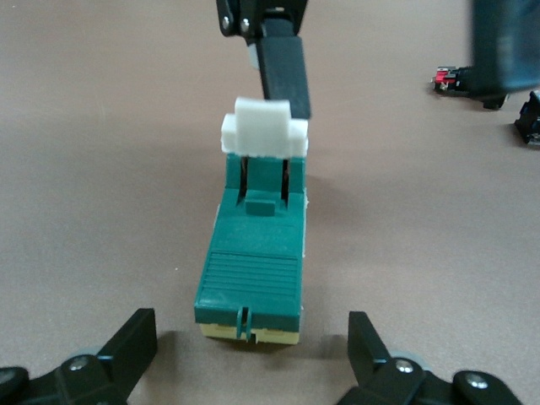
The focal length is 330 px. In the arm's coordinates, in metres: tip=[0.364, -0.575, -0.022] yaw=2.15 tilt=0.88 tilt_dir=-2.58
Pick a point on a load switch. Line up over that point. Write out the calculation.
Load switch: at (253, 245)
Spot straight below the gripper: (252, 329)
Gap right in the image ≈ 0.002 m
Gap up in the image ≈ 0.021 m
Image right, in the arm's axes = (cos(yaw), sin(yaw)) = (cos(2.15), sin(2.15)) = (-0.547, 0.837)
Image up, in the arm's axes = (-sin(yaw), cos(yaw)) = (-0.837, -0.547)
Move = gap right × image right + gap up × image up = 0.002 × (-0.547, 0.837) + 0.021 × (-0.837, -0.547) = (-0.019, -0.010) m
Goal = tip + move = (0.364, -0.575) + (-0.019, -0.010) = (0.345, -0.585) m
Length of the move = √((-0.019)² + (-0.010)²) = 0.021 m
Lined up before the move (within 0.02 m)? 0.021 ≥ 0.02, so no
